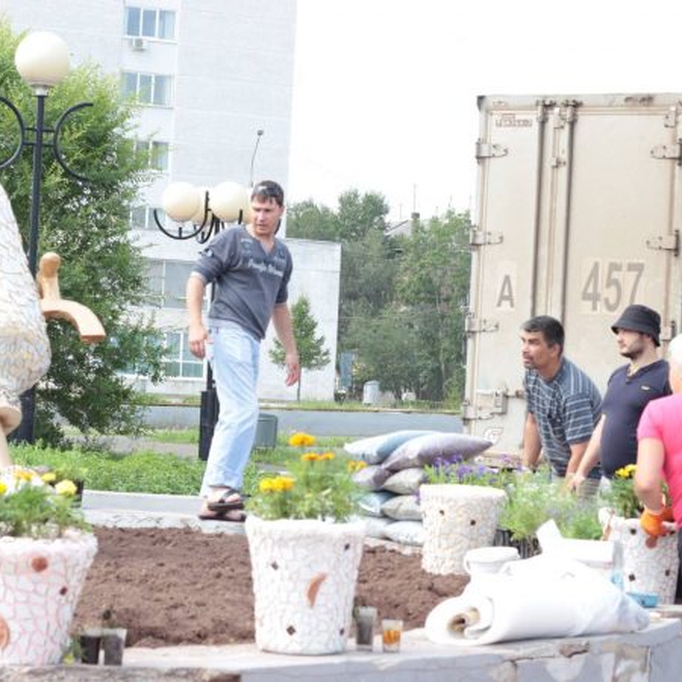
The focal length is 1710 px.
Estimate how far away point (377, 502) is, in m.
10.367
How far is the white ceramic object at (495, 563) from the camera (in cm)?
712.9
